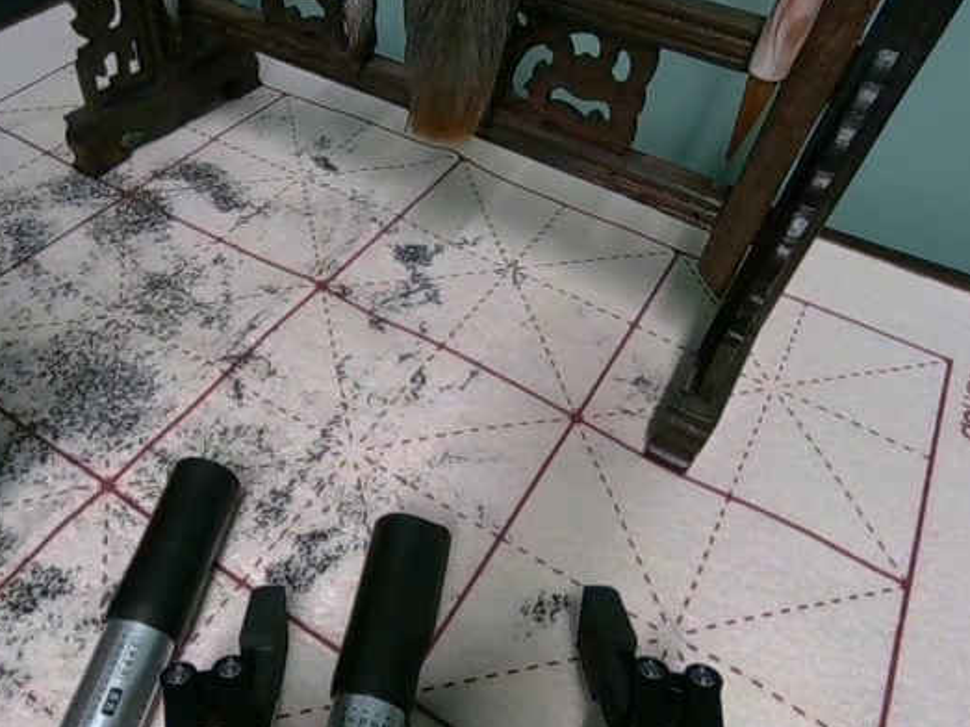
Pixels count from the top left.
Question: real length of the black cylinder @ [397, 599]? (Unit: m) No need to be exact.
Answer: Best guess, 0.04 meters.

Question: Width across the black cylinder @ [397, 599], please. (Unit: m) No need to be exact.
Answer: I'd estimate 0.02 meters.

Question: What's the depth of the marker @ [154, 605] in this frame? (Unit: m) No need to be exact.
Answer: About 0.17 meters.

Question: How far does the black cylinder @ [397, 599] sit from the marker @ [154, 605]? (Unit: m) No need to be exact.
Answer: Best guess: 0.06 meters.

